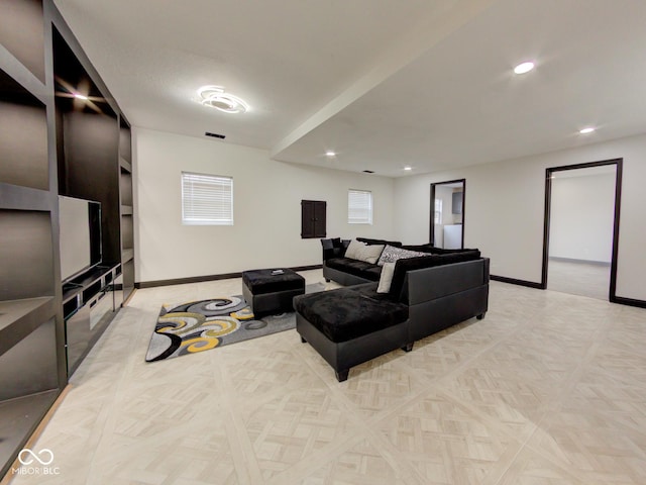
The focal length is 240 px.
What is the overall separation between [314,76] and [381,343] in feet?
8.92

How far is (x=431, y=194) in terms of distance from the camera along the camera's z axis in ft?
21.8

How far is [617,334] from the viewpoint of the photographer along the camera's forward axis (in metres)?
2.71

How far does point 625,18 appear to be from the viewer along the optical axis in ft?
5.17

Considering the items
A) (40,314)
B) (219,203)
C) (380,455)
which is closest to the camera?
(380,455)

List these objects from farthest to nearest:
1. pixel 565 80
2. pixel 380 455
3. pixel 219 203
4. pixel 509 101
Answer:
pixel 219 203, pixel 509 101, pixel 565 80, pixel 380 455

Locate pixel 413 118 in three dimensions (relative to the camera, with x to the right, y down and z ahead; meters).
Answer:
(1.17, -1.60, 3.16)

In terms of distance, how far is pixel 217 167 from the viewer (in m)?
4.85

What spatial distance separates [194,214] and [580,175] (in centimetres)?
973

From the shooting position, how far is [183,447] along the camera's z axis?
1340mm

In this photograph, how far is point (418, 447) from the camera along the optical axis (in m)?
1.35

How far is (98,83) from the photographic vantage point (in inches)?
103

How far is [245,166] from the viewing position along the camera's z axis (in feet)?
16.9

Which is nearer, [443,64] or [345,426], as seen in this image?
[345,426]

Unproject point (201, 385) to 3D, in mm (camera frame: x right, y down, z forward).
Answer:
(-920, 1080, 1848)

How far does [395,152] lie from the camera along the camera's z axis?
4.72 meters

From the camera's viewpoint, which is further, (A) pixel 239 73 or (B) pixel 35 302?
(A) pixel 239 73

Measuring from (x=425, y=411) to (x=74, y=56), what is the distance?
4.01 m

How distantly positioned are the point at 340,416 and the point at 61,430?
5.45ft

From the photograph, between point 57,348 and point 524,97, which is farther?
point 524,97

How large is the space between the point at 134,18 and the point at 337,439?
3282 mm

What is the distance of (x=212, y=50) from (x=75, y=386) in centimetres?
298

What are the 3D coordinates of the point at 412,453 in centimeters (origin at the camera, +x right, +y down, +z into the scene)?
(48, 113, 132)
